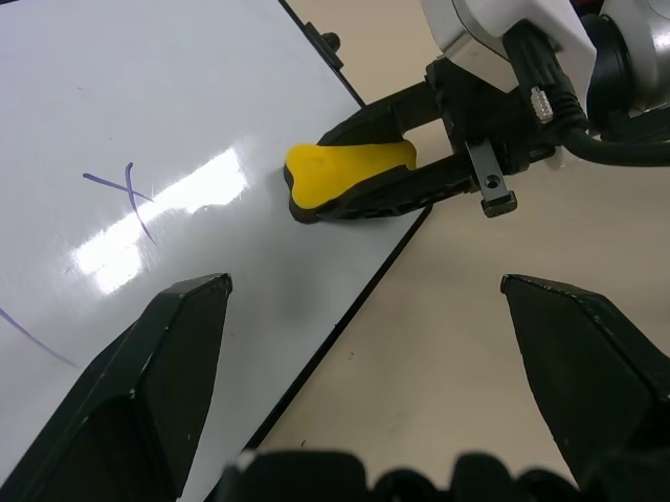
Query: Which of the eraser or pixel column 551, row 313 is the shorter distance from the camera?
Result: Pixel column 551, row 313 is in front.
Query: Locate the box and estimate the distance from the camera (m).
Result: I can't find the box in this picture.
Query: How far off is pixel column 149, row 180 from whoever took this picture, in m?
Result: Close to 0.187 m.
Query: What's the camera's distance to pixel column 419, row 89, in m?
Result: I'd estimate 0.196 m.
